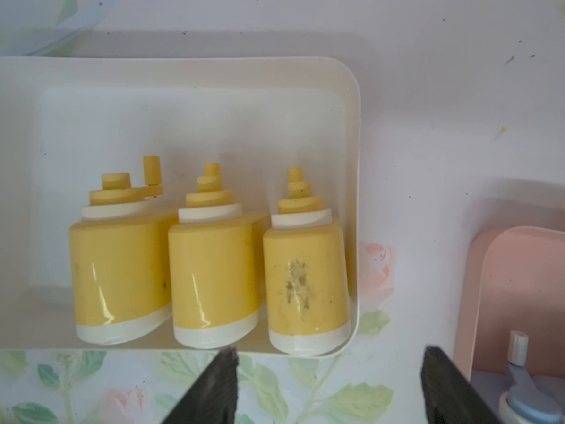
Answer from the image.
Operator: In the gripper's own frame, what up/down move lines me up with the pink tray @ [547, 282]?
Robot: 3.5 inches down
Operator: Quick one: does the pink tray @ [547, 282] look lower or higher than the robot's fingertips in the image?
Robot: higher
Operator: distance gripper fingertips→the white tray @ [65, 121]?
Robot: 11.1 inches
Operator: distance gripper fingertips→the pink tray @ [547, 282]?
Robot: 8.9 inches
